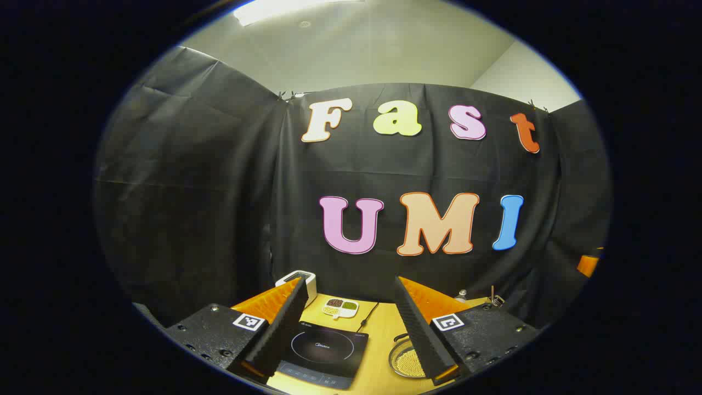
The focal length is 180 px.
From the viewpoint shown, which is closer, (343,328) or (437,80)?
(343,328)

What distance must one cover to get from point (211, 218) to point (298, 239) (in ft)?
1.445

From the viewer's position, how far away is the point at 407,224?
69.1cm

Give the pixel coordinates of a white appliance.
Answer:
(311,291)

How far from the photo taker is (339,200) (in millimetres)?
773

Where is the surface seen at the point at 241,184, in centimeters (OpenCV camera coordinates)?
(-50.2, -9.0, 68.4)

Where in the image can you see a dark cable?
(365, 320)

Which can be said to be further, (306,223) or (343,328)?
(306,223)

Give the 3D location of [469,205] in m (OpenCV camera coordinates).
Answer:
(0.504, 0.020, 0.631)

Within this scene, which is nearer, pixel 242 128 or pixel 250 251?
pixel 242 128

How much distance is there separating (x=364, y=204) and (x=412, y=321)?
655 millimetres

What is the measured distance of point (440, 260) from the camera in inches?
26.08

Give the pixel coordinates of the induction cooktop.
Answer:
[324,351]

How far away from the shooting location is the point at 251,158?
732 millimetres

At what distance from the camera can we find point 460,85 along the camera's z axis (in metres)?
0.658

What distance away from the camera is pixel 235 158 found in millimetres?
636

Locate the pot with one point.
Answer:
(407, 362)

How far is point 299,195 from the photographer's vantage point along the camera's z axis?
2.736 feet

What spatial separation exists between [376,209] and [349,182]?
180mm

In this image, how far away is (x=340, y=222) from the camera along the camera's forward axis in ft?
2.530

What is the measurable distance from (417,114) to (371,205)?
0.536 m

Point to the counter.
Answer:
(378,351)
